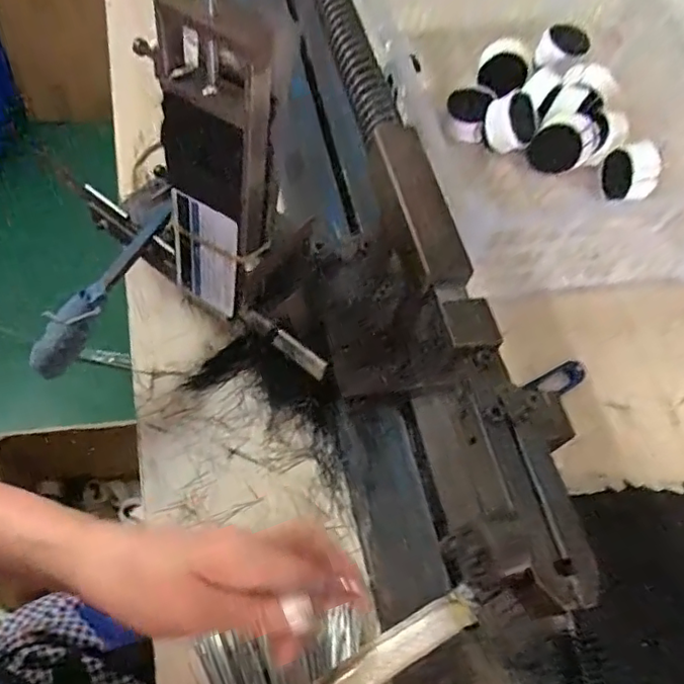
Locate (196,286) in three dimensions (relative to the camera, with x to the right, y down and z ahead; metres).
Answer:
(-0.110, -0.038, 0.435)

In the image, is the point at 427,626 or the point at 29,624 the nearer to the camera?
the point at 427,626

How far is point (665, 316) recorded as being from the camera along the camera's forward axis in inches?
23.92

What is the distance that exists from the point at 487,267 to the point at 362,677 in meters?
0.390

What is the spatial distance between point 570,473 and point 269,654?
28.1 cm

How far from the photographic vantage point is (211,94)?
332mm

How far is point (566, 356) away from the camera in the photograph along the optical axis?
565mm

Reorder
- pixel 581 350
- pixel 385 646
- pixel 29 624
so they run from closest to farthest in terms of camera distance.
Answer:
pixel 385 646 < pixel 29 624 < pixel 581 350

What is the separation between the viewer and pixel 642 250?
23.49 inches

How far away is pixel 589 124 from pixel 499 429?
1.421 ft

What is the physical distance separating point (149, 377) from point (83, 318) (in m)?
0.099

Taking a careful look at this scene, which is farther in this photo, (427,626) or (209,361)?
(209,361)

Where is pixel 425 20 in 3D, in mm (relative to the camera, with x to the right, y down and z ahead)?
(78, -343, 751)

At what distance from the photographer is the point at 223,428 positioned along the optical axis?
473 mm

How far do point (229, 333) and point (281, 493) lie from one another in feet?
0.499

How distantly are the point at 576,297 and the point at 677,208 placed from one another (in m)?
0.096

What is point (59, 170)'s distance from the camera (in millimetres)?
1183

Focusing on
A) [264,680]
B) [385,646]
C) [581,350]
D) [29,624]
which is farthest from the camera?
[581,350]

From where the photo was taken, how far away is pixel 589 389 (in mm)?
540

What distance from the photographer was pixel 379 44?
657 millimetres

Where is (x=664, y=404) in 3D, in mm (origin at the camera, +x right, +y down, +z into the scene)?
(260, 61, 556)

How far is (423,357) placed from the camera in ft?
1.456

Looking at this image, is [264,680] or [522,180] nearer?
[264,680]
